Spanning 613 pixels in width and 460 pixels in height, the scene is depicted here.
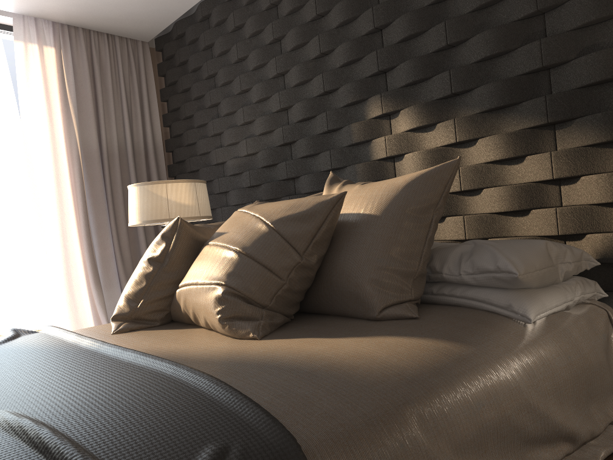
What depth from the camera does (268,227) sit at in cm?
164

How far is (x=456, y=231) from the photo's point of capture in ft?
7.11

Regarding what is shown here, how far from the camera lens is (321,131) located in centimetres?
282

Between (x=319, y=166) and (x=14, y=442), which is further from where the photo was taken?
(x=319, y=166)

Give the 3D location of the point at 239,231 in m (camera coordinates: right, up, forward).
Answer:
(-0.21, -0.01, 1.70)

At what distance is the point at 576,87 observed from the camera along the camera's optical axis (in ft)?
5.66

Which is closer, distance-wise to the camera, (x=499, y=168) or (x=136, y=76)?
(x=499, y=168)

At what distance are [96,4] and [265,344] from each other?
3158mm

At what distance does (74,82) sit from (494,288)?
11.4 feet

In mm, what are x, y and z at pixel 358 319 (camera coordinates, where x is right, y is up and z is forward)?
(157, -269, 1595)

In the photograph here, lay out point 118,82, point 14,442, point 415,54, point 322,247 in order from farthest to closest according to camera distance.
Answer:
point 118,82, point 415,54, point 322,247, point 14,442

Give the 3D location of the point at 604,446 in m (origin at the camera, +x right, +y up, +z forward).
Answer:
(0.75, -0.55, 1.29)

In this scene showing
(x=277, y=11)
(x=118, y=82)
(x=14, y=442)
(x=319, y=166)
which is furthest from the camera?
(x=118, y=82)

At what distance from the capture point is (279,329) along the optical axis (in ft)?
5.24

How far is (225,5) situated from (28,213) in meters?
1.89

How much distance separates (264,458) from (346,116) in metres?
2.08

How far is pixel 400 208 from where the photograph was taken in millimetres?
1628

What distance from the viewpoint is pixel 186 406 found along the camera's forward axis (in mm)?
971

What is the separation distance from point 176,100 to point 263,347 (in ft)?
10.4

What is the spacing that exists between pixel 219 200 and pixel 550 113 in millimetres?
2483

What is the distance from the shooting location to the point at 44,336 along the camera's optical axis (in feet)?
6.15

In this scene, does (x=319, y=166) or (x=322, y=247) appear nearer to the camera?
(x=322, y=247)

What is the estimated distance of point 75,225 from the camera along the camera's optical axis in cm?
390
